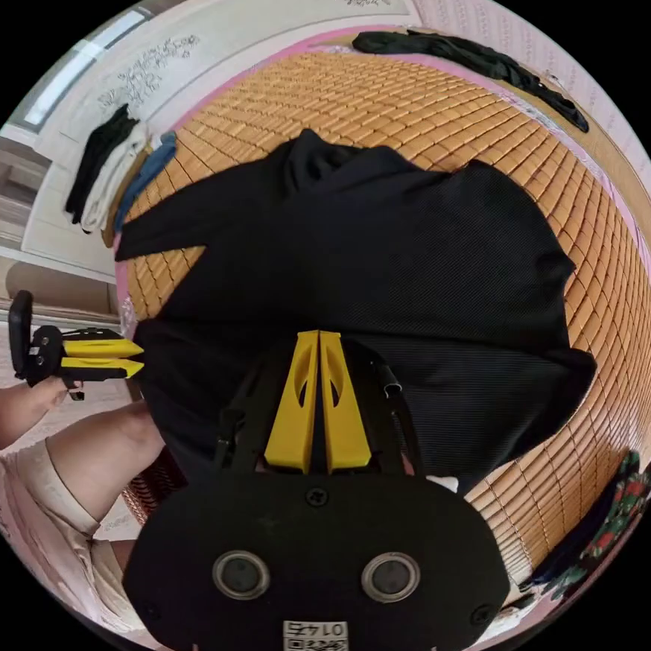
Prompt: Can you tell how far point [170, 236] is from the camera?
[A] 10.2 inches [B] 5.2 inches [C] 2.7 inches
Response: A

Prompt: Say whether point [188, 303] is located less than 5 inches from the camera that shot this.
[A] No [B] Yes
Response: A

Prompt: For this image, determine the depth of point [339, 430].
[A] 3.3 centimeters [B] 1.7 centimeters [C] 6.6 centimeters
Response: C

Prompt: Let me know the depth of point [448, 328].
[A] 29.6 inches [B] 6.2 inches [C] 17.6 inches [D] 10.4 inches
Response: B

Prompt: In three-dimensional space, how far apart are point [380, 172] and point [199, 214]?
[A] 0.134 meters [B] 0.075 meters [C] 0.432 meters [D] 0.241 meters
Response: D

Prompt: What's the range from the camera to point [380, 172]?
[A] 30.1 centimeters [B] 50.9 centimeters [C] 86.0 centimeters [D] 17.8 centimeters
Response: D

